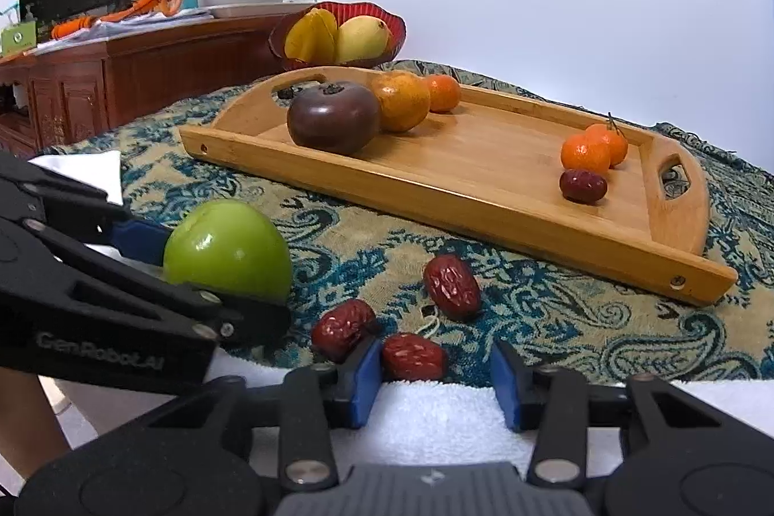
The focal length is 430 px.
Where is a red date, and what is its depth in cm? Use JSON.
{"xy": [450, 282], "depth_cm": 18.5}
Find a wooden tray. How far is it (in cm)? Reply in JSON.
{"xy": [479, 171], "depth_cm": 28.8}
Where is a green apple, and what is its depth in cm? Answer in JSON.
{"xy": [224, 246], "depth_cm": 15.0}
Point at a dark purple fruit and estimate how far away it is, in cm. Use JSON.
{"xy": [332, 117], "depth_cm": 26.0}
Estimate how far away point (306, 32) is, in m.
0.52
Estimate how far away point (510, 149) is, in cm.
32.7
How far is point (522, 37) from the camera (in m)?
0.70
